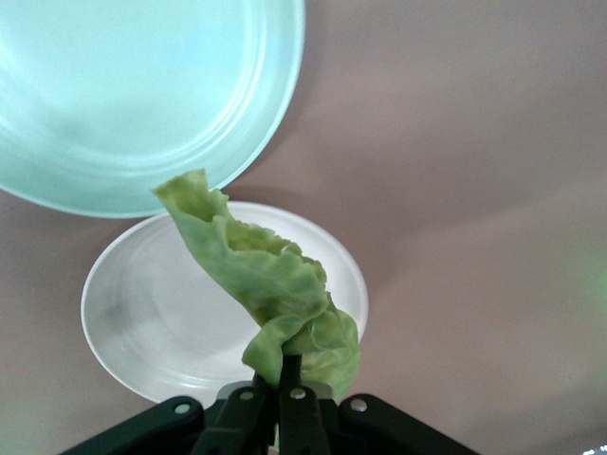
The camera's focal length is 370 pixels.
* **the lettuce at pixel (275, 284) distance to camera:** 0.132 m
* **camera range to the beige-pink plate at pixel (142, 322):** 0.266 m
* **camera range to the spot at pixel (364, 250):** 0.267 m
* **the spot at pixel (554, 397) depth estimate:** 0.379 m
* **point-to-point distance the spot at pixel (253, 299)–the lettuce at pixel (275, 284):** 0.011 m
